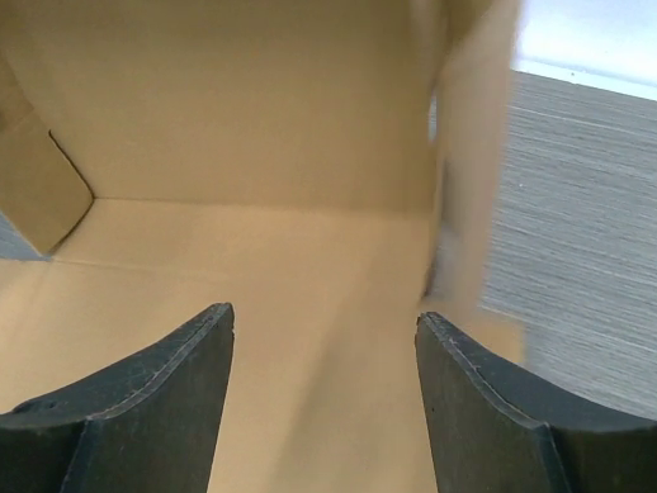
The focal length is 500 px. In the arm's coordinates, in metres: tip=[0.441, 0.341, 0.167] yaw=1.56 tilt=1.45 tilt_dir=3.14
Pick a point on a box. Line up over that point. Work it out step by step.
Box: at (207, 137)
Going straight down, the gripper lands at: (355, 435)
Offset right in the image ~ -0.080 m
Offset up in the image ~ 0.158 m
Image right, in the arm's axes = (cos(yaw), sin(yaw)) = (cos(1.56), sin(1.56)) = (0.011, 1.000)
Image up, in the arm's axes = (-sin(yaw), cos(yaw)) = (-1.000, 0.011)
Move = offset right * image right + offset up * image up = -0.080 * (0.011, 1.000) + 0.158 * (-1.000, 0.011) = (-0.159, -0.078) m
Goal = tip + move = (0.441, 0.341) + (-0.159, -0.078) = (0.282, 0.263) m
Distance to move = sqrt((-0.159)**2 + (-0.078)**2) = 0.177 m
Lined up before the move (within 0.02 m)? 0.177 >= 0.02, so no
